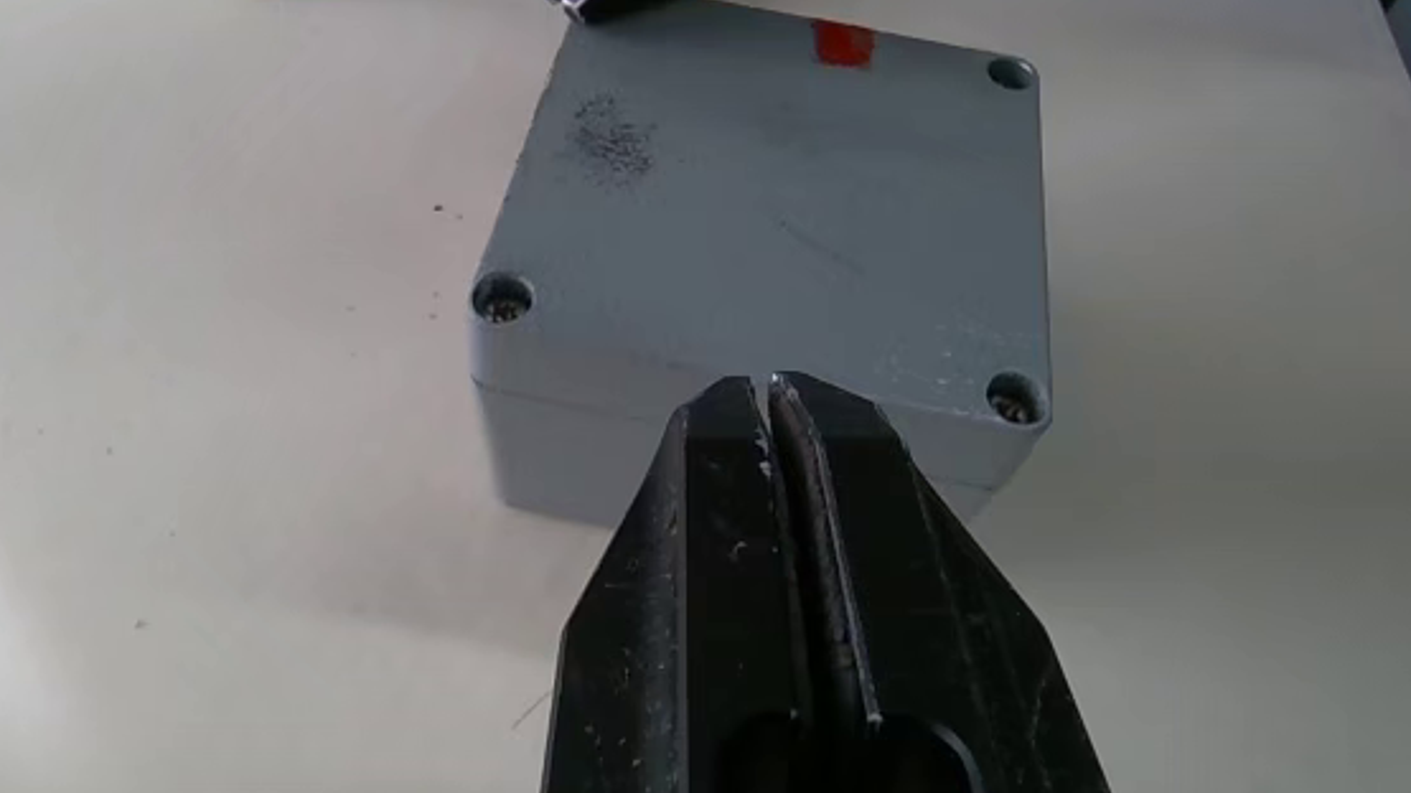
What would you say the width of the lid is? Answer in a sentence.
A grasp on the lid requires a jaw opening of about 7.6 centimeters.
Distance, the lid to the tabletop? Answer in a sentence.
The lid and the tabletop sit about 11.8 centimeters from each other.
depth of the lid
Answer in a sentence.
The lid is at a depth of 14.2 centimeters.
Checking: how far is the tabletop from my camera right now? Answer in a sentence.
From where the picture was taken, the tabletop is about 18.1 centimeters away.
